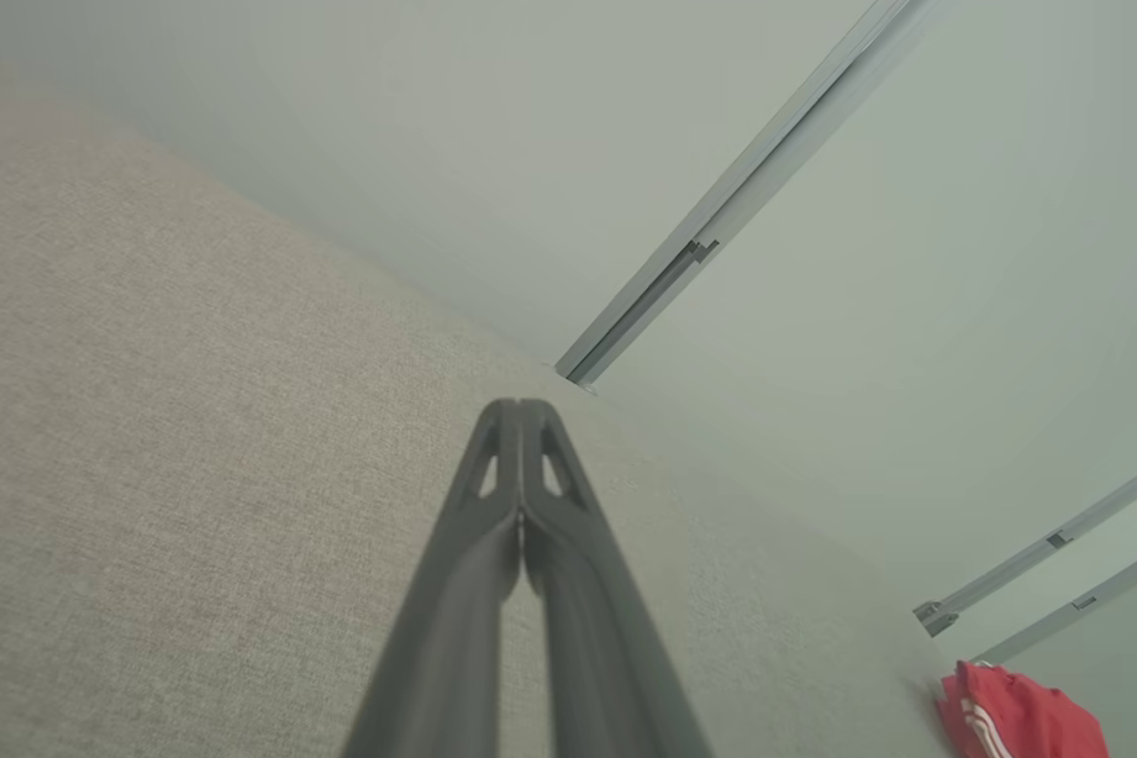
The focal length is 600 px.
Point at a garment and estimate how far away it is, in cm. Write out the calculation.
Position in the image: (1022, 730)
Edge pixels: (943, 725), (1099, 725)
Span in pixels = 1099 - 943 = 156 px
Real span ≈ 11.9 cm
Distance = focal length × real span / span in pixels = 600 × 11.9 / 156 = 45.8 cm
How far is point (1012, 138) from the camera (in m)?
0.73
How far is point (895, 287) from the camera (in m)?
0.83
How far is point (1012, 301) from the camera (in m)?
0.86
